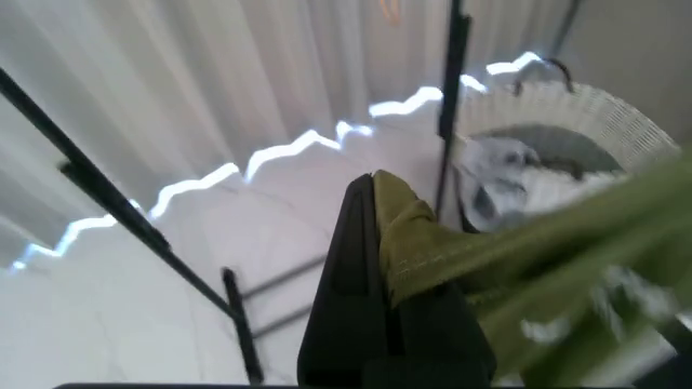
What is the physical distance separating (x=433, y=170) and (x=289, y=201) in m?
0.59

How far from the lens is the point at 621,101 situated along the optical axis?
2.857 ft

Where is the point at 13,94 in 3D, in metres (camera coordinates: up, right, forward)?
(0.136, -0.444, 0.461)

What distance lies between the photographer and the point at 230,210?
141.7 centimetres

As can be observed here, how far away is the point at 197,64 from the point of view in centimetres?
117.6

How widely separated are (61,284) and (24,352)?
0.23 m

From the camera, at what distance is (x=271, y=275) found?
1.22 metres

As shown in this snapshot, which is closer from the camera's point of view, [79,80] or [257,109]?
[79,80]

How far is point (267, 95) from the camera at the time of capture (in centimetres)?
136.6

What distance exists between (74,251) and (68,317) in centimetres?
28.8

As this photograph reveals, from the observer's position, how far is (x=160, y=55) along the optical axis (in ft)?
3.68

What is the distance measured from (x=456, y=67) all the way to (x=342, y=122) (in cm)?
90.3

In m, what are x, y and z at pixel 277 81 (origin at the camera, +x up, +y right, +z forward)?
(0.444, -0.262, 1.347)

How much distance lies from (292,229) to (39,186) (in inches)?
36.78

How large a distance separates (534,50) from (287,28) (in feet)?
4.18

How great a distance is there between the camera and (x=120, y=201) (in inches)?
24.93

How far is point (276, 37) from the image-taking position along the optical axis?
48.46 inches

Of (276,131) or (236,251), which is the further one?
(276,131)

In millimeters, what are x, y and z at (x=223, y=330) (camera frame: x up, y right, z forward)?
(-429, -390, 1112)

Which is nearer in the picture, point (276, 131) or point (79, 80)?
point (79, 80)

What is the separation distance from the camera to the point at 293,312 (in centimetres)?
111.6
